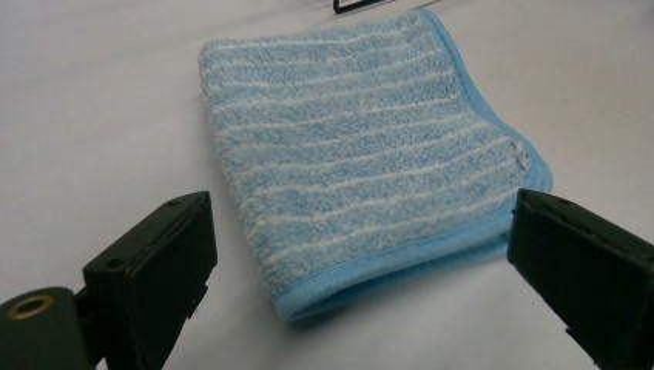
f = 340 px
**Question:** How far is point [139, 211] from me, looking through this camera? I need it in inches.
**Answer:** 6.0 inches

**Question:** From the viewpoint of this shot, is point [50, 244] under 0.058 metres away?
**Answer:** no

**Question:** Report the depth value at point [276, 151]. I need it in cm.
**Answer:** 15.0 centimetres

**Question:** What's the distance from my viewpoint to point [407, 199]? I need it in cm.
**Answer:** 14.2 centimetres

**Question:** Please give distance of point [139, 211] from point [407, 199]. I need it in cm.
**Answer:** 12.0 centimetres

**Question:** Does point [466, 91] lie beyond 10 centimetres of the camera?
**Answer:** yes

